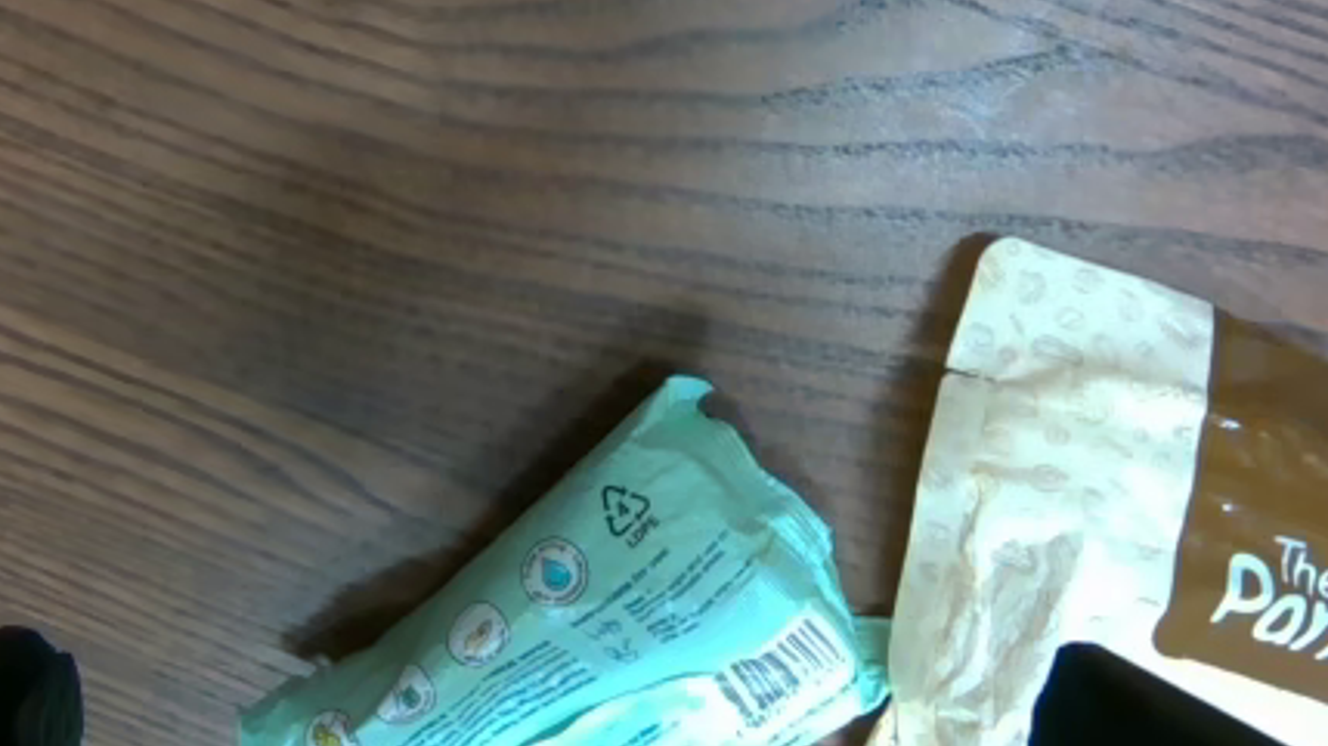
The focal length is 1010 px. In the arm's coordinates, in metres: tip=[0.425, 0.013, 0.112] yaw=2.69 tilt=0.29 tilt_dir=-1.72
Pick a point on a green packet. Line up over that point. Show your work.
Green packet: at (639, 651)
Going straight down, the gripper lands at: (588, 393)
Offset right in the picture ≈ 0.011 m
Offset up in the picture ≈ -0.046 m
Picture right, in the arm's axes = (cos(yaw), sin(yaw)) = (cos(2.69), sin(2.69)) = (-0.900, 0.436)
Picture up, in the arm's axes = (-sin(yaw), cos(yaw)) = (-0.436, -0.900)
Move = offset right × picture right + offset up × picture up = 0.011 × (-0.900, 0.436) + (-0.046) × (-0.436, -0.900) = (0.010, 0.046) m
New position = tip + move = (0.425, 0.013) + (0.010, 0.046) = (0.435, 0.059) m
Length of the move = √(0.010² + 0.046²) = 0.047 m
Lined up before the move (within 0.02 m)? 0.047 ≥ 0.02, so no
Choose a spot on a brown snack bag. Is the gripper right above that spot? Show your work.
Brown snack bag: at (1224, 506)
Going straight down, the gripper lands at: (588, 393)
Offset right in the picture ≈ 0.111 m
Offset up in the picture ≈ -0.008 m
Picture right, in the arm's axes = (cos(yaw), sin(yaw)) = (cos(2.69), sin(2.69)) = (-0.900, 0.436)
Picture up, in the arm's axes = (-sin(yaw), cos(yaw)) = (-0.436, -0.900)
Move = offset right × picture right + offset up × picture up = 0.111 × (-0.900, 0.436) + (-0.008) × (-0.436, -0.900) = (-0.096, 0.056) m
New position = tip + move = (0.425, 0.013) + (-0.096, 0.056) = (0.329, 0.069) m
Length of the move = √((-0.096)² + 0.056²) = 0.111 m
Lined up (within 0.02 m)? 0.111 ≥ 0.02, so no
